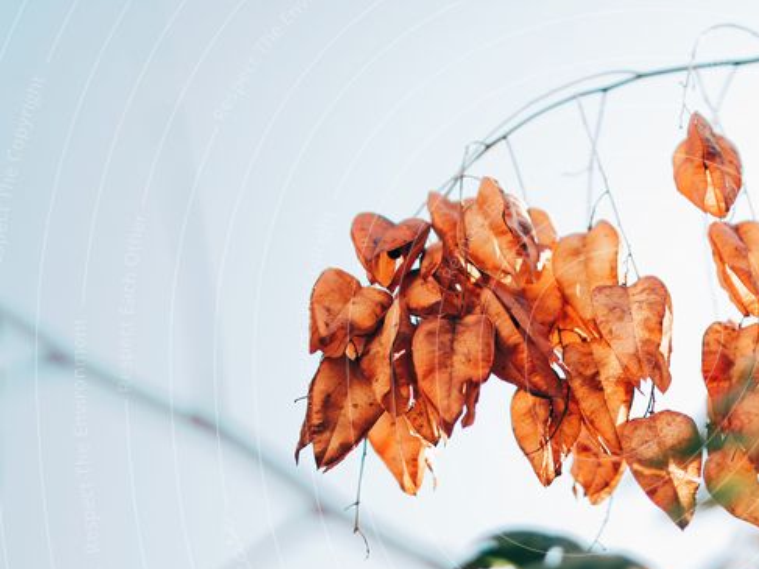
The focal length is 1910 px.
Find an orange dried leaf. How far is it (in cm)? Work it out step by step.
Pixel: (452, 365)
Edge pixels: (448, 434), (457, 318)
Apparent span = √((457 - 448)² + (434 - 318)²) = 116 px
Physical span ≈ 4.2 cm
Depth = focal length · physical span / apparent span = 1910 · 4.2 / 116 = 69.2 cm
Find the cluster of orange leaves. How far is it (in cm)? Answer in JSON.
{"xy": [621, 345], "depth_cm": 69.7}
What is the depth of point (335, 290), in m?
0.719
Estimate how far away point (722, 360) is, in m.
0.719
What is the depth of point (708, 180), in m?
0.756
